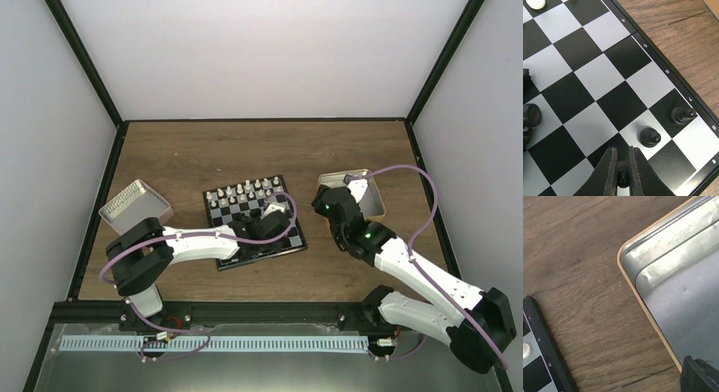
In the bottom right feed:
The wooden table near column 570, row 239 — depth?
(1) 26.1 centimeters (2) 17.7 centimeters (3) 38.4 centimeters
3
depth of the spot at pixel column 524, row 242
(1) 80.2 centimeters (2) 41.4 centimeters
2
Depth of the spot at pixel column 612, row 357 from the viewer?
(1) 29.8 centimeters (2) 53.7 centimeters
1
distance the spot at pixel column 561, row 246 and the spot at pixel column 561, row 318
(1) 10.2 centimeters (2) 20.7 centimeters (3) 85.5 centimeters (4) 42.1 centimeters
1
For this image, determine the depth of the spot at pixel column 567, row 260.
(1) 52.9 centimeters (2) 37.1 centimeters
2
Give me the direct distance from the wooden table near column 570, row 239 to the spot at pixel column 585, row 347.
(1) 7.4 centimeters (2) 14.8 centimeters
2
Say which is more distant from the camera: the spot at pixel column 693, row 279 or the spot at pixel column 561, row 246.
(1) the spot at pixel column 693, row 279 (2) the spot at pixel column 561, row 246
2
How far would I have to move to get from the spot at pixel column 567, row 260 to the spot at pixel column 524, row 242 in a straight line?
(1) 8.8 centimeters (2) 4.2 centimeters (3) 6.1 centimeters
1
